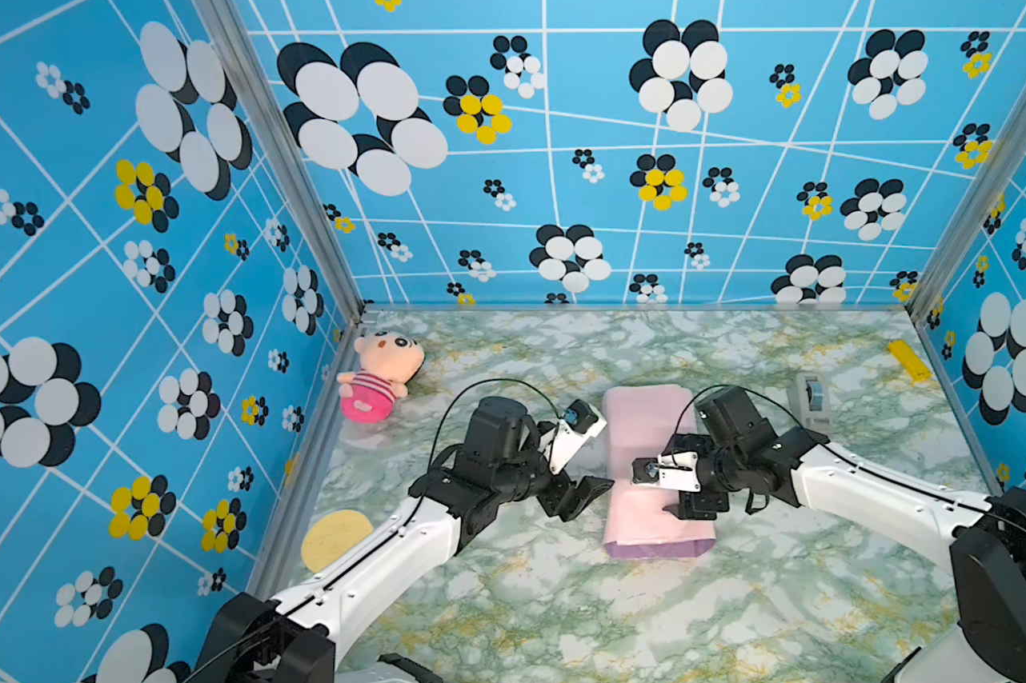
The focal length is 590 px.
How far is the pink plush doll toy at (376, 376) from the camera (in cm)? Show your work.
Edges: (354, 422), (399, 331)
Physical span ~ 17.6 cm
Span in the image = sqrt((399 - 354)**2 + (422 - 331)**2) = 102 px
Depth = focal length * physical span / span in the image = 590 * 17.6 / 102 = 101.8 cm
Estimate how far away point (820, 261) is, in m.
1.189
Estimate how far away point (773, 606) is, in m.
0.852
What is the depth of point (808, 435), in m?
0.655
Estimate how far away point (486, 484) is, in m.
0.655
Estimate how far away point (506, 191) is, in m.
1.065
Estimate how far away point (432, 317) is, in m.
1.212
